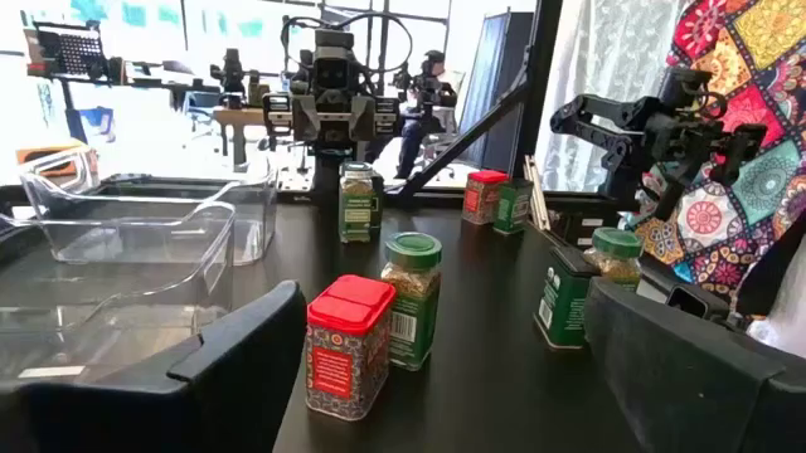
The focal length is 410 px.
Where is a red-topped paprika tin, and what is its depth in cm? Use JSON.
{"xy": [485, 180], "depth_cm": 65.1}
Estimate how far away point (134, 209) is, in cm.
45.8
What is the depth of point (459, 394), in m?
0.318
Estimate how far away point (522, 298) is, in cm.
45.9
